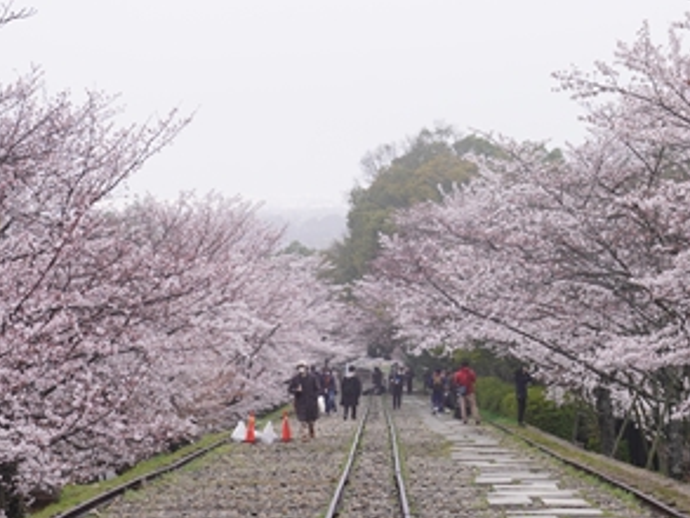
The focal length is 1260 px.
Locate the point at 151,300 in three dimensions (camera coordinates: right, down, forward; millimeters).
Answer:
(-2853, 599, 18876)

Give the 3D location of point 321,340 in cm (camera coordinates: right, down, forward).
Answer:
(-116, 406, 6390)

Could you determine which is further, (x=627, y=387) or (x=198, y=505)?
(x=627, y=387)

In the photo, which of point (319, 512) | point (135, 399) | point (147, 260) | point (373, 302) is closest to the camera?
point (319, 512)

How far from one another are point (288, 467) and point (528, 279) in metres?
6.32

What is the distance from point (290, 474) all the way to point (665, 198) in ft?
27.4

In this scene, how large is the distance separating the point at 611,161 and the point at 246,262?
20102mm

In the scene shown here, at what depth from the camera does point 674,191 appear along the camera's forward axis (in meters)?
15.8

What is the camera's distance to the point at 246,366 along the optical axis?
4626 cm

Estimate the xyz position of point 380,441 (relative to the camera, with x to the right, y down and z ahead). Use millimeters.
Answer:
(833, 4213, 29487)

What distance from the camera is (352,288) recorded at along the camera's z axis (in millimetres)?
79830

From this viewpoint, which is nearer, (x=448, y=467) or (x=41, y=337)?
(x=41, y=337)

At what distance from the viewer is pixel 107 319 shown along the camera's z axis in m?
18.6

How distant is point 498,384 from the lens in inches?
1783

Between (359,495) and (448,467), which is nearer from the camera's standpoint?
(359,495)

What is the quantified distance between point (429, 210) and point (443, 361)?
1008 cm

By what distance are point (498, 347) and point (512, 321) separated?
686 cm

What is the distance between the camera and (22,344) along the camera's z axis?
15350 mm

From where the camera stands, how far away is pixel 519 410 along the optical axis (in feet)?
118

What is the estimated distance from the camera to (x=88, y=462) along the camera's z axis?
23125 mm

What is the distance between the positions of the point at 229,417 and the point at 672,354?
84.0ft

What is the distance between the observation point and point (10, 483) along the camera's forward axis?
1845 centimetres

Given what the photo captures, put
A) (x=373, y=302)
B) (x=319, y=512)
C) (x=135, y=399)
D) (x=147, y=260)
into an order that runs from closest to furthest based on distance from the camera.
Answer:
(x=319, y=512) → (x=147, y=260) → (x=135, y=399) → (x=373, y=302)
